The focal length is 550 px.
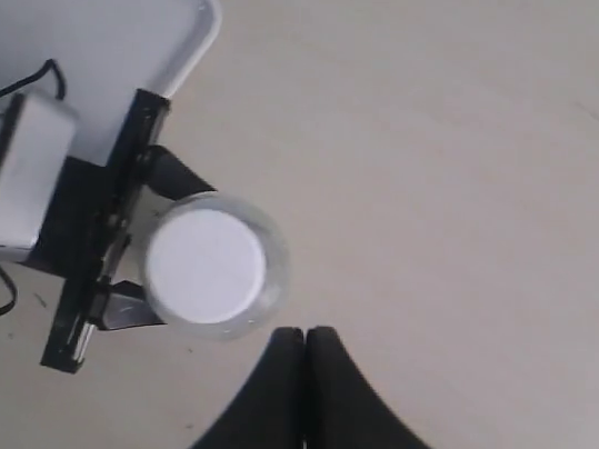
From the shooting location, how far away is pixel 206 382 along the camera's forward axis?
407 millimetres

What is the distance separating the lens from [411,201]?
0.426 metres

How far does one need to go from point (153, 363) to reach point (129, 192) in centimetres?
15.6

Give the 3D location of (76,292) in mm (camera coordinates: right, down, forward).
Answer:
(-123, 38, 304)

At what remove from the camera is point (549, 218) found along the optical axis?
42.6cm

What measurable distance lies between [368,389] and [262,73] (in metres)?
0.380

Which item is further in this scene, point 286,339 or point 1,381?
point 1,381

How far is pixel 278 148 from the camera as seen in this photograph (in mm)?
430

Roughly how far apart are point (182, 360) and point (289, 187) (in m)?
0.153

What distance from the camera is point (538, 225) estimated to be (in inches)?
16.75

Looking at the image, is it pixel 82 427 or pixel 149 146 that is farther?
pixel 82 427

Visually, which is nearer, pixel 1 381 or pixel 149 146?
pixel 149 146

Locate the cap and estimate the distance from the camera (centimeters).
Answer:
(207, 262), 19.0 centimeters

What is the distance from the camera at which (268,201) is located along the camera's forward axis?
0.424 meters

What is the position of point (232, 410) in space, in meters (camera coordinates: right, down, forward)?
(-0.010, 0.028, 0.084)

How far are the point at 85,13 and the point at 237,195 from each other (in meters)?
0.193

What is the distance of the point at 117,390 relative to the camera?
1.333 feet

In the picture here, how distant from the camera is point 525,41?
446mm
